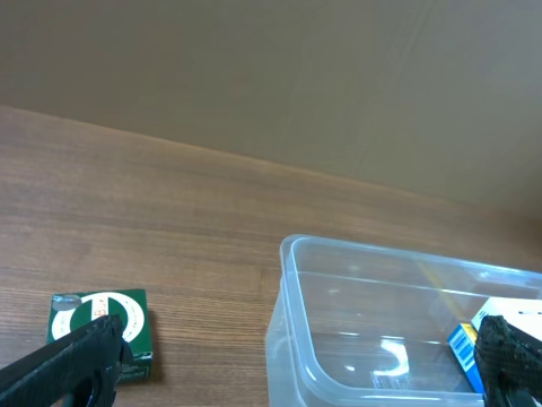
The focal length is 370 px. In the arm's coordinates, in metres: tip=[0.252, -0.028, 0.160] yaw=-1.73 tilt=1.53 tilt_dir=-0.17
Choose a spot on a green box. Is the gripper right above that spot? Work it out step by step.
Green box: at (77, 306)
Going straight down, the gripper lands: below the image
Gap right in the image ≈ -0.117 m
Gap up in the image ≈ 0.121 m
Image right, in the arm's axes = (cos(yaw), sin(yaw)) = (cos(-1.73), sin(-1.73)) = (-0.159, -0.987)
Image up, in the arm's axes = (-sin(yaw), cos(yaw)) = (0.987, -0.159)
Move = gap right × image right + gap up × image up = -0.117 × (-0.159, -0.987) + 0.121 × (0.987, -0.159) = (0.138, 0.096) m
Target = tip + move = (0.252, -0.028) + (0.138, 0.096) = (0.390, 0.068) m
Length of the move = √(0.138² + 0.096²) = 0.168 m
Lined up (within 0.02 m)? 0.168 ≥ 0.02, so no
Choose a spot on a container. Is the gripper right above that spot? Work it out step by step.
Container: at (375, 301)
Going straight down, the gripper lands: below the image
Gap right in the image ≈ 0.110 m
Gap up in the image ≈ 0.179 m
Image right, in the arm's axes = (cos(yaw), sin(yaw)) = (cos(-1.73), sin(-1.73)) = (-0.159, -0.987)
Image up, in the arm's axes = (-sin(yaw), cos(yaw)) = (0.987, -0.159)
Move = gap right × image right + gap up × image up = 0.110 × (-0.159, -0.987) + 0.179 × (0.987, -0.159) = (0.159, -0.137) m
Target = tip + move = (0.252, -0.028) + (0.159, -0.137) = (0.411, -0.165) m
Length of the move = √(0.159² + (-0.137)²) = 0.210 m
Lined up (within 0.02 m)? 0.210 ≥ 0.02, so no
